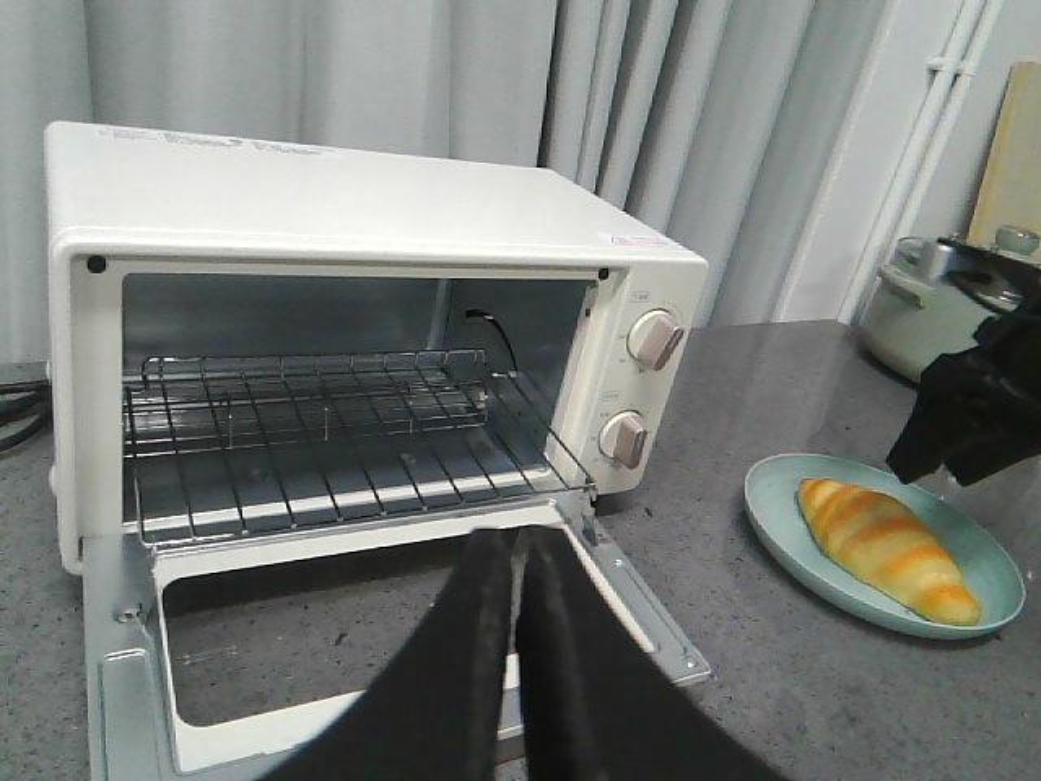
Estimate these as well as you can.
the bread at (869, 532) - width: 6 centimetres
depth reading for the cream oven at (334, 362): 62 centimetres
